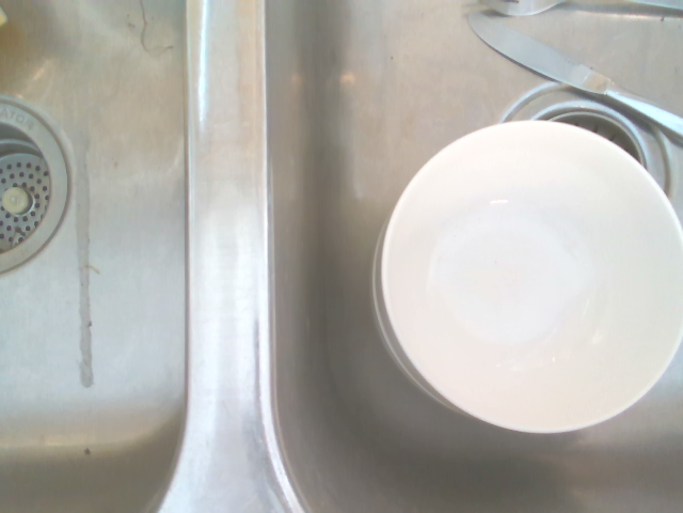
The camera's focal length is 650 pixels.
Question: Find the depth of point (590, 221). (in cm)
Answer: Approx. 34.2 centimeters

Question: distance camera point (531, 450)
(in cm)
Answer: Approx. 41.4 centimeters

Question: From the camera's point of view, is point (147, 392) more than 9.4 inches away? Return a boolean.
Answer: True

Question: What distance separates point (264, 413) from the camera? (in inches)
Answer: Approx. 8.6 inches

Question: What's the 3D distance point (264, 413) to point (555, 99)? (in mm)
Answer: Approx. 308 millimeters

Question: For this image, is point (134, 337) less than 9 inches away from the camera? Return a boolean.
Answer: False

